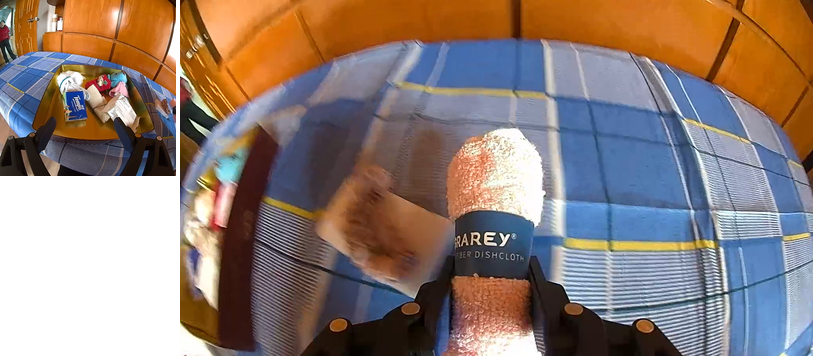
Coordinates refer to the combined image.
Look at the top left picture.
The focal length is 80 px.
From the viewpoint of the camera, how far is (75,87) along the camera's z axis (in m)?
0.24

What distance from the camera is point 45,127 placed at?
77 mm

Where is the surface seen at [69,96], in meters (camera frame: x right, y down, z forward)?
(-0.045, 0.021, 0.199)

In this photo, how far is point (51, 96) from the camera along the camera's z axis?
0.23 meters

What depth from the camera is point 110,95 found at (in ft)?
0.88

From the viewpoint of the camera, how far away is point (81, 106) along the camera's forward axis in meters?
0.19

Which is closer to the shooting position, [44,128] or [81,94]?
[44,128]

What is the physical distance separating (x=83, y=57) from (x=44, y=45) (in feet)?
1.49

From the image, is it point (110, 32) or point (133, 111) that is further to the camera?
point (110, 32)

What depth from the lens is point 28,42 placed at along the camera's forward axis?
2.837 ft

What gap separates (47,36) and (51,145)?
80.8 centimetres

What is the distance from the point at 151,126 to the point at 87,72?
11.90 inches

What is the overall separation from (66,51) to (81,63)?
254 millimetres

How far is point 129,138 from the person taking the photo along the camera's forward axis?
0.206 ft

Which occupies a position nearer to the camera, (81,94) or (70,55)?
(81,94)

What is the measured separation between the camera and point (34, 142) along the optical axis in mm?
54

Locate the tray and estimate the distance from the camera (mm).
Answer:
(47, 95), 205 mm

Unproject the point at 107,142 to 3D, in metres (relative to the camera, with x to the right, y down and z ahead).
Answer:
(0.038, 0.103, 0.134)
